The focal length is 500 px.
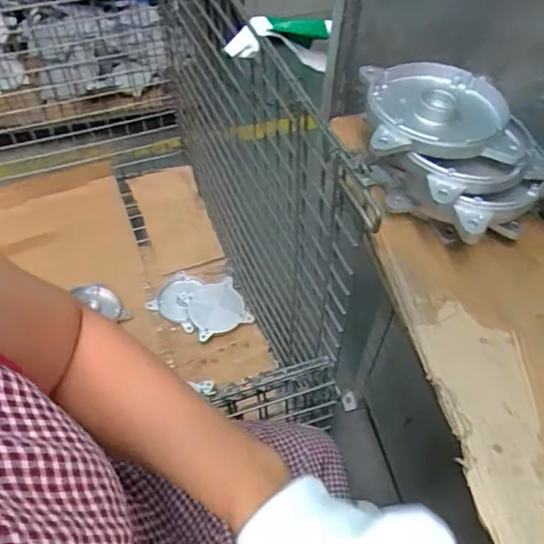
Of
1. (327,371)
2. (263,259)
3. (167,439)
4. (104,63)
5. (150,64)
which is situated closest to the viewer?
(167,439)

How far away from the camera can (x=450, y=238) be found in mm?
546

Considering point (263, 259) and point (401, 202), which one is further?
point (263, 259)

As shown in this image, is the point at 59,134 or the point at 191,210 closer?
the point at 59,134

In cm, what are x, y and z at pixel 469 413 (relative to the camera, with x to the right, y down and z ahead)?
(16.9, 12.1, 43.1)

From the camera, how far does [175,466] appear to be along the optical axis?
34.2 cm

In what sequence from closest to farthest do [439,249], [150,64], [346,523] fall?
[346,523]
[439,249]
[150,64]

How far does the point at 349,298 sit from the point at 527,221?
0.653 meters

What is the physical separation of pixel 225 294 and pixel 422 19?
31.19 inches

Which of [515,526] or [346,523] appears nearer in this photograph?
[346,523]

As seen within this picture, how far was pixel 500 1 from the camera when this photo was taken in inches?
24.52

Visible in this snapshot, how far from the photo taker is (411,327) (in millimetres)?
493

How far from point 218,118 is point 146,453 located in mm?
831

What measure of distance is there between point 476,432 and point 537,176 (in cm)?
25.8

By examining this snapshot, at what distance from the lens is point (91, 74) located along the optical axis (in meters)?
1.392

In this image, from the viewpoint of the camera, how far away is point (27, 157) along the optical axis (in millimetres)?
1391

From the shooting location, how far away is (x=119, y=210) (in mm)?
1445

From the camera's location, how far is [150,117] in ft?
4.761

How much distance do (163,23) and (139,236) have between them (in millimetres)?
553

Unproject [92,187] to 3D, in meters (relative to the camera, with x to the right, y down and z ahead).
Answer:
(-0.519, -0.244, 1.453)

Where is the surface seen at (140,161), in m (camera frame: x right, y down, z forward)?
(-0.394, -0.330, 1.507)

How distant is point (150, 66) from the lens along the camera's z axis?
4.946ft

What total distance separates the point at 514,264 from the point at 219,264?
0.902 m
